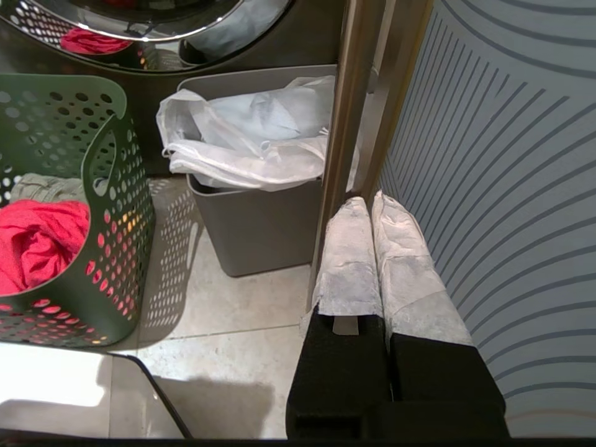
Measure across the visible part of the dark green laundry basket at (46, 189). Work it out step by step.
Real size ≈ 41.8 cm
Edges: (46, 75), (46, 344)
Size in pixels = 344 − 75 = 269 px
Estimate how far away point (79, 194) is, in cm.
73.0
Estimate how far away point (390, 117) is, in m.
0.403
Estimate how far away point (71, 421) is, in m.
0.627
